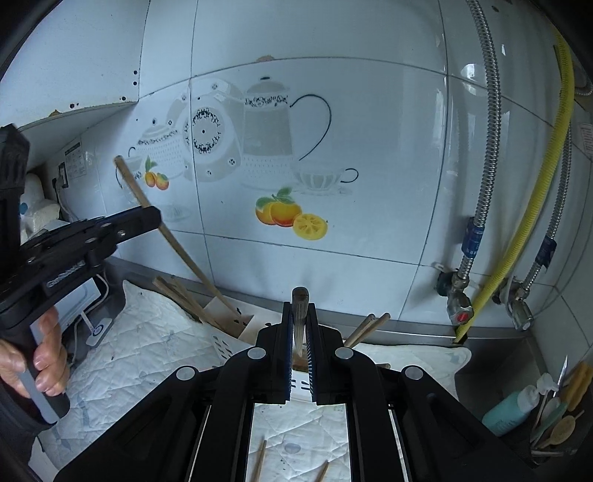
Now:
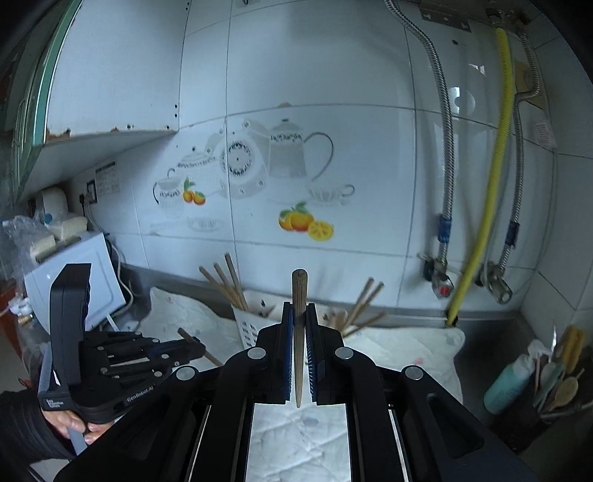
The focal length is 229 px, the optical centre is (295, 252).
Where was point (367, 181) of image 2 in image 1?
[376, 165]
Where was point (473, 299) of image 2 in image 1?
[487, 316]
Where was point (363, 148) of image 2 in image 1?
[373, 119]
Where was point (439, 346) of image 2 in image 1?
[442, 364]
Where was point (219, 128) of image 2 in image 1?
[183, 93]
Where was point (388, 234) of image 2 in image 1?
[398, 236]
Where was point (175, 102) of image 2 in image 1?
[135, 68]
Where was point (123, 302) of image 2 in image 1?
[98, 295]
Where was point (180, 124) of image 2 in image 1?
[140, 93]
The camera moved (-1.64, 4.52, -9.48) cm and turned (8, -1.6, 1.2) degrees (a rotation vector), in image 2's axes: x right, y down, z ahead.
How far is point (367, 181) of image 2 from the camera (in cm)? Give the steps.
Same point in image 1: (376, 165)
Lens distortion: too large to triangulate
Depth by eye ≈ 34.1 cm
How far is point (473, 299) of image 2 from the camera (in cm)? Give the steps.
Same point in image 1: (487, 316)
Lens distortion: too large to triangulate
Depth by eye ≈ 34.7 cm
